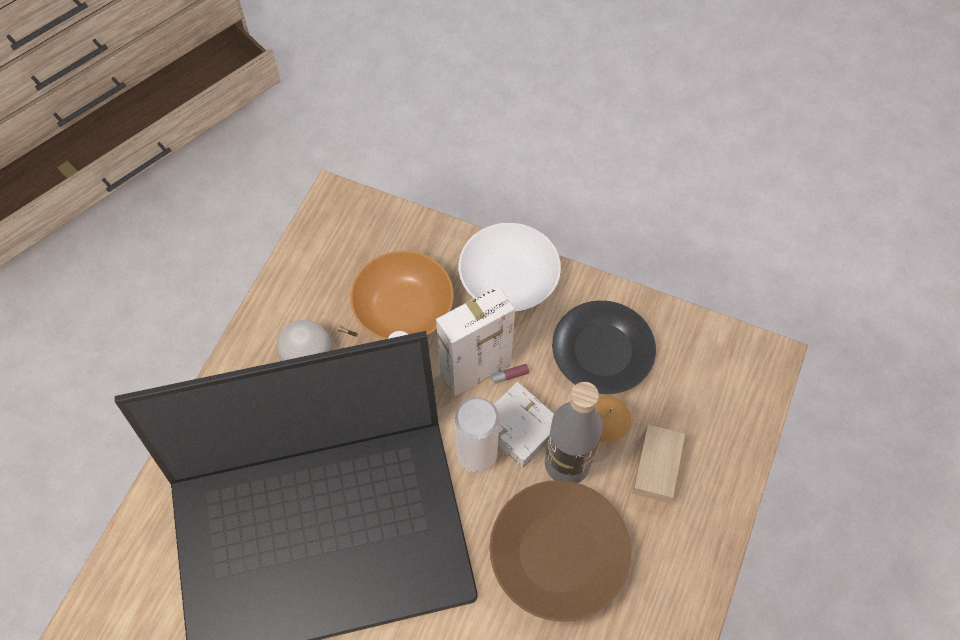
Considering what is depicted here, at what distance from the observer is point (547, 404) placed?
51.93 inches

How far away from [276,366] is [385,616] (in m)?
0.335

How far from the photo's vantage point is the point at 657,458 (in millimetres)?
1259

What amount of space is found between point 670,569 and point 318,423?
1.546ft

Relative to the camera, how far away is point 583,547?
122.9 centimetres

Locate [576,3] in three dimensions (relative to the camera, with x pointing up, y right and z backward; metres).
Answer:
(0.845, 0.258, -2.632)

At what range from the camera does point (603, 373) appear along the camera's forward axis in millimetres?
1335

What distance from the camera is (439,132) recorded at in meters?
2.439

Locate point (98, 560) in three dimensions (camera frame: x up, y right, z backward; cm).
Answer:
(-29.8, -47.3, -122.4)

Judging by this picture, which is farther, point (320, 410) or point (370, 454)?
point (370, 454)

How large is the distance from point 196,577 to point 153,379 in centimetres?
101.9

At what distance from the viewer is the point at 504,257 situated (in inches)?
55.78

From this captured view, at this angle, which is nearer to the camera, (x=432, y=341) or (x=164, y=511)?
(x=164, y=511)

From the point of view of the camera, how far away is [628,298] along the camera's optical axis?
54.79 inches

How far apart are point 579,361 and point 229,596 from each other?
21.28 inches

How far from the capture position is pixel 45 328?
2.193m

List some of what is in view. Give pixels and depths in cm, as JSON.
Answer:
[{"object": "box", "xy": [522, 424], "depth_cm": 127.3}]

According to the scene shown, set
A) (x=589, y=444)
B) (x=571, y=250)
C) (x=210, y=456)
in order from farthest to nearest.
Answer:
(x=571, y=250)
(x=210, y=456)
(x=589, y=444)
